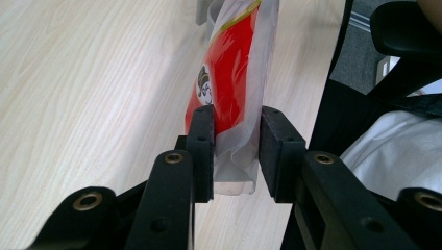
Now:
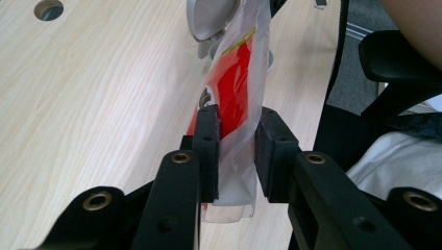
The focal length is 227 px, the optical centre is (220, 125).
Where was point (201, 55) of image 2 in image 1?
[199, 21]
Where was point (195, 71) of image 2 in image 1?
[193, 39]
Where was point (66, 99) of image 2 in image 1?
[51, 64]
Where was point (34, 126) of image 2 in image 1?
[16, 92]
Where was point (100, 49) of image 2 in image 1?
[90, 12]
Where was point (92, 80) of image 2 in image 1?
[80, 45]
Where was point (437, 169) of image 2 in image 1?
out of view
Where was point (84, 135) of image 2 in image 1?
[72, 103]
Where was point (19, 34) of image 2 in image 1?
out of view
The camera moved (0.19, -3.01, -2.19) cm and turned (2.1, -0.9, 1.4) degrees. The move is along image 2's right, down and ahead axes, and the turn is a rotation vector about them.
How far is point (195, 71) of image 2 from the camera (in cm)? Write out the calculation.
Match in image 1: (193, 39)
Lens distortion: small
Without the rotation = (193, 39) rotated by (-2.1, 0.9, -1.4) degrees = (195, 49)
Parallax in y = 49 - 71 = -22 px
Pixels from centre = 49 - 125 = -76 px
Depth = (focal length · move down - pixels from centre · move ahead) / parallax = (227 · (-3.01) - (-76) · (-2.19)) / (-22) = (-683.27 - 166.44) / (-22) = -849.71 / (-22) = 38.6 cm
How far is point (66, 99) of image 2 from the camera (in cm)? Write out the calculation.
Match in image 1: (51, 64)
Lens distortion: small
Without the rotation = (51, 64) rotated by (-2.1, 0.9, -1.4) degrees = (57, 77)
Parallax in y = 77 - 99 = -22 px
Pixels from centre = 77 - 125 = -48 px
Depth = (focal length · move down - pixels from centre · move ahead) / parallax = (227 · (-3.01) - (-48) · (-2.19)) / (-22) = (-683.27 - 105.12) / (-22) = -788.39 / (-22) = 35.8 cm
